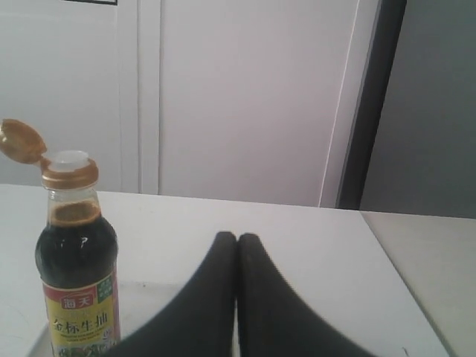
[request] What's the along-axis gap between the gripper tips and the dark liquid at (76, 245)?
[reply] about 6.3 in
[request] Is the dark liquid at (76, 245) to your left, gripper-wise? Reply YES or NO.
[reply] YES
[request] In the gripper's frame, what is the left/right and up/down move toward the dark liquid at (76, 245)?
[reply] left by 5.0 in, down by 3.8 in
